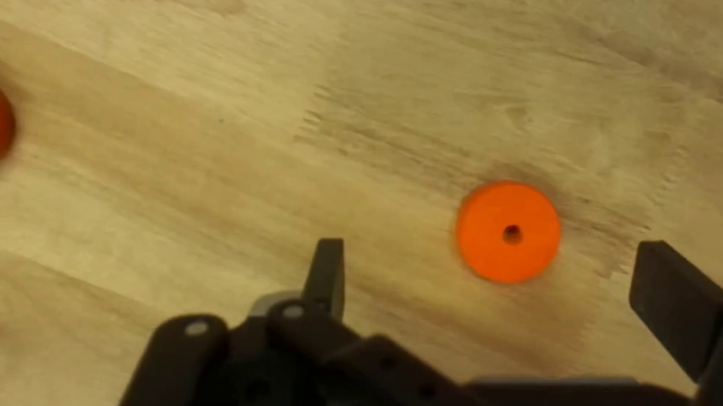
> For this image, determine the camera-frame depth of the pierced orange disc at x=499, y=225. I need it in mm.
about 190 mm
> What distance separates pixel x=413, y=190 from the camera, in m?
about 0.198 m
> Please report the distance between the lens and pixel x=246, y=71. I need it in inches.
about 7.5 in
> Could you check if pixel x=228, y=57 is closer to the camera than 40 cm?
yes
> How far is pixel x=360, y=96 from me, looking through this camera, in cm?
about 19.2 cm
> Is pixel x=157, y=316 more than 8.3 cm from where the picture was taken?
yes
